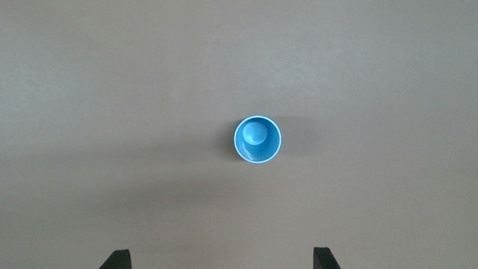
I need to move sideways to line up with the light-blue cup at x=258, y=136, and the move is 44 mm to the right.
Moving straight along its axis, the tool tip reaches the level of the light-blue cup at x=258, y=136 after 442 mm.
